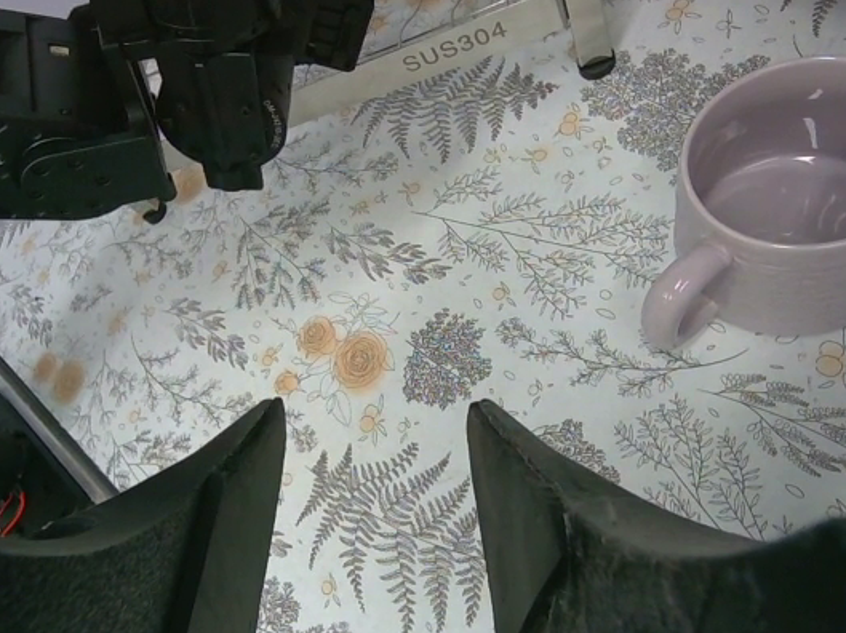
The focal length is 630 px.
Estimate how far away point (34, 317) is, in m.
0.599
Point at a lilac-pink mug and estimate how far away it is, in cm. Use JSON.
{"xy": [781, 181], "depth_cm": 32.4}
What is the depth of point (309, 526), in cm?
38.8
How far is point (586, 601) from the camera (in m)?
0.065
